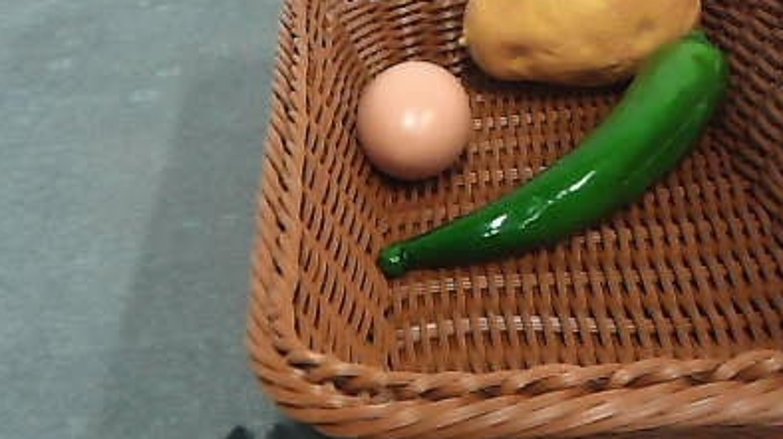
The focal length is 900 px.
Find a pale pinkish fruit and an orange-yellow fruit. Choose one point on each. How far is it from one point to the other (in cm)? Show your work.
Pale pinkish fruit: at (416, 120), depth ≈ 33.0 cm
Orange-yellow fruit: at (583, 0), depth ≈ 35.3 cm
Difference across the image ≈ 8.5 cm
Depth difference = 35.3 − 33.0 = 2.3 cm
Total distance = √(difference across the image² + depth difference²) = √(8.5² + 2.3²) = 8.8 cm
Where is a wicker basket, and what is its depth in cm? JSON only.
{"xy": [545, 398], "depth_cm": 19.4}
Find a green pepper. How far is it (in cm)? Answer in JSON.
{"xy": [565, 179], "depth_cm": 30.2}
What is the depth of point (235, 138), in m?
0.435
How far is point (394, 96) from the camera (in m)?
0.335
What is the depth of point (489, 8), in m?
0.369
